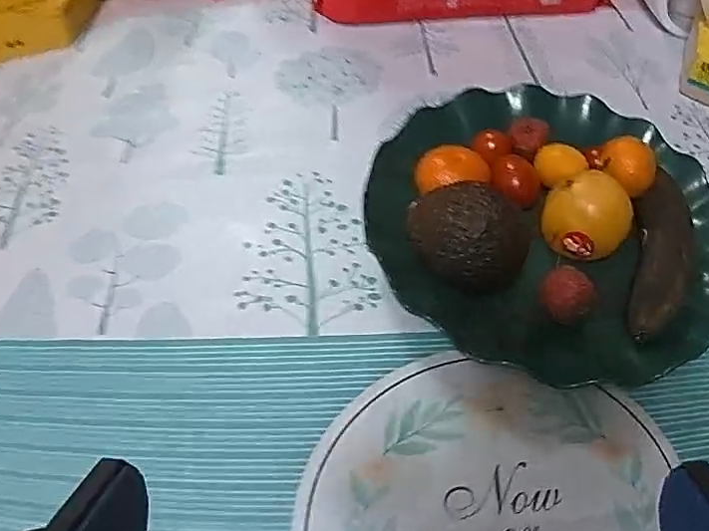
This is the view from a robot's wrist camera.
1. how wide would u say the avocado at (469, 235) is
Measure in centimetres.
Around 6.7 cm.
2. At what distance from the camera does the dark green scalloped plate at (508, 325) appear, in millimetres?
Around 338 mm.
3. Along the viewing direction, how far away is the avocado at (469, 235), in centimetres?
Around 31.2 cm.
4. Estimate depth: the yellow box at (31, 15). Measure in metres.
Around 0.481 m.
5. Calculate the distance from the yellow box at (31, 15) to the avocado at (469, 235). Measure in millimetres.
Around 494 mm.
